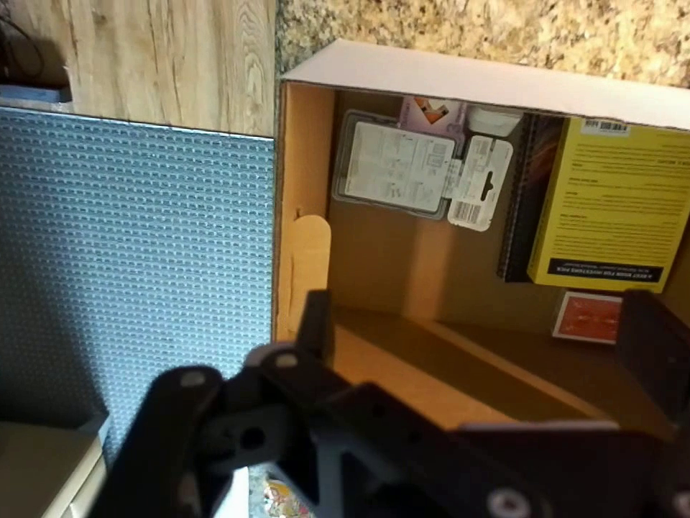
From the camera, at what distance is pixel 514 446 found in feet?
0.30

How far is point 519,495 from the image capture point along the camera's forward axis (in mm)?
69

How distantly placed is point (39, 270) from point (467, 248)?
5.430ft

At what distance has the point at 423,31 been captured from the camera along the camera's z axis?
0.51 meters

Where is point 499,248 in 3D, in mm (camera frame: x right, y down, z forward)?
(178, -12, 596)

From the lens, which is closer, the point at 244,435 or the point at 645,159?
the point at 244,435

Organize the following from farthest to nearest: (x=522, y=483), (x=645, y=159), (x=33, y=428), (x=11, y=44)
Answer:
(x=33, y=428)
(x=11, y=44)
(x=645, y=159)
(x=522, y=483)

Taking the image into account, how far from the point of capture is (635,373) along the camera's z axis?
0.15 meters

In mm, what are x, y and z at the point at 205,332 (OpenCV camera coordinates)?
(-471, 249, 1834)

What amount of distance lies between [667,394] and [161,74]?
61.87 inches

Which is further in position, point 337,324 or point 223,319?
point 223,319

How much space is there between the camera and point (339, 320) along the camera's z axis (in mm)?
635

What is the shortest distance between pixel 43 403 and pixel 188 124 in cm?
128.8

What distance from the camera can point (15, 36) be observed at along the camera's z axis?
4.898 feet

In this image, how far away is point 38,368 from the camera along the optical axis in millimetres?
2002

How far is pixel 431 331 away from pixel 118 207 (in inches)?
51.94

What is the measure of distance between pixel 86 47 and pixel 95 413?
4.366 ft

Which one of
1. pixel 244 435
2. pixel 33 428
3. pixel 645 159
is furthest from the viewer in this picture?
pixel 33 428

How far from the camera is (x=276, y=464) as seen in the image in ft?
0.38

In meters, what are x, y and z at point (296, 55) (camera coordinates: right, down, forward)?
(-0.049, -0.207, 0.540)

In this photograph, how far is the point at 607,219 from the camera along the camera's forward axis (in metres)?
0.53

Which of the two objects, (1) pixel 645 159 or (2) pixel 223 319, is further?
(2) pixel 223 319

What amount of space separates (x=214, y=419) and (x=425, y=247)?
0.52 metres
